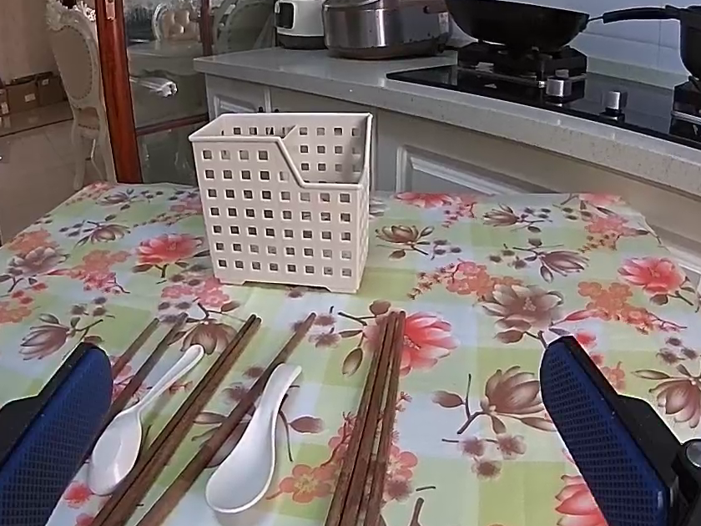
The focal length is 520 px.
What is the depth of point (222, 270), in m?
0.482
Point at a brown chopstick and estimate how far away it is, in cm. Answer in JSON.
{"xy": [149, 523], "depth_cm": 24.4}
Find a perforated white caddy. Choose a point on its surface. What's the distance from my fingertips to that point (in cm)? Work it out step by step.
Where the fingertips would meet: pixel (332, 345), depth ≈ 12.9 cm
Perforated white caddy: pixel (284, 181), depth ≈ 43.2 cm
Forward = object depth − fingertip depth = 43.2 − 12.9 = 30.3 cm
Right of the fingertips ≈ -3.8 cm
Down from the fingertips ≈ -5.5 cm
Distance = √(forward² + right² + down²) = √(30.3² + (-3.8)² + (-5.5)²) = 31.0 cm
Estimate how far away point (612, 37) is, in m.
1.067
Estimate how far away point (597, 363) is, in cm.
35.3
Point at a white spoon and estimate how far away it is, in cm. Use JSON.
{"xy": [242, 478], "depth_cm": 26.9}
